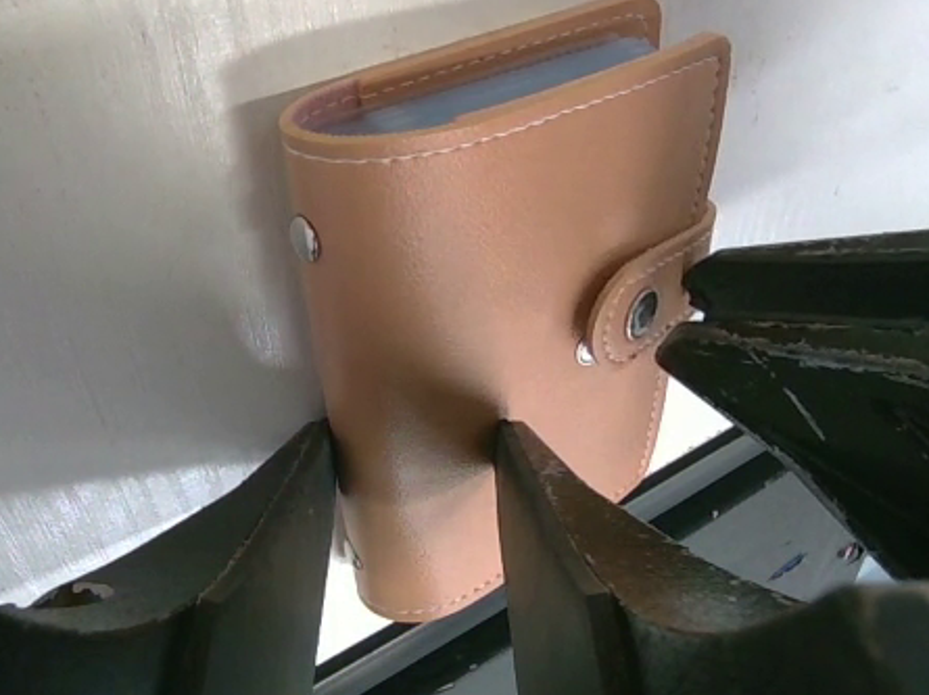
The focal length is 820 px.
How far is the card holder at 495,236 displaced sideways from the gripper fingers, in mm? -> 13 mm right
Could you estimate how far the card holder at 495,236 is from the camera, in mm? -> about 123 mm
